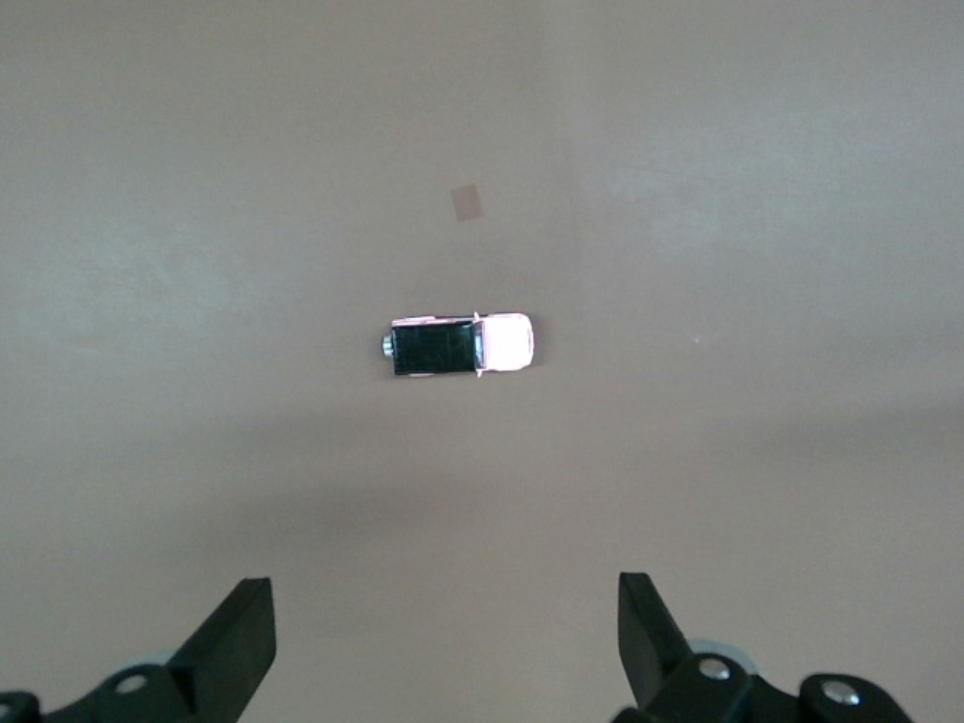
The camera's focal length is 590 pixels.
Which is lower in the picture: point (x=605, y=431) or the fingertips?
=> The fingertips.
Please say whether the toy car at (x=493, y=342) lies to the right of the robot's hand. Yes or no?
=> Yes.
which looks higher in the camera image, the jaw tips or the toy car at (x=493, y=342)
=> The toy car at (x=493, y=342).
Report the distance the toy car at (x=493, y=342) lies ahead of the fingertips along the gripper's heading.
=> ~0.363 meters.
